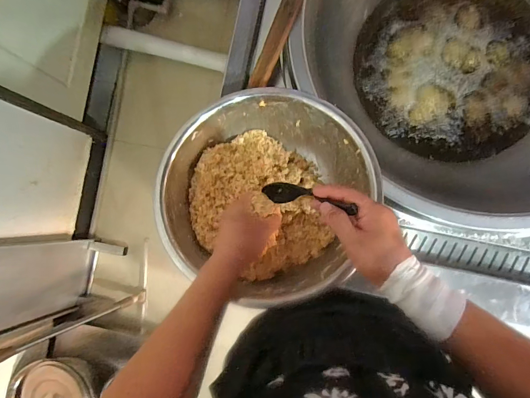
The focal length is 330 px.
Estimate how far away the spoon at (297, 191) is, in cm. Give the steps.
Opposite edges: (261, 190), (357, 206)
Actual size across the line of sight ≈ 13.4 cm
Apparent size = √((357 - 261)² + (206 - 190)²) = 97 px
Distance from the camera = focal length · actual size / apparent size = 330 · 13.4 / 97 = 45.6 cm
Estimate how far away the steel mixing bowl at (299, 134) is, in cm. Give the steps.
Opposite edges: (153, 199), (383, 199)
Actual size across the line of sight ≈ 41.5 cm
Apparent size = 383 - 153 = 230 px
Distance from the camera = focal length · actual size / apparent size = 330 · 41.5 / 230 = 59.5 cm
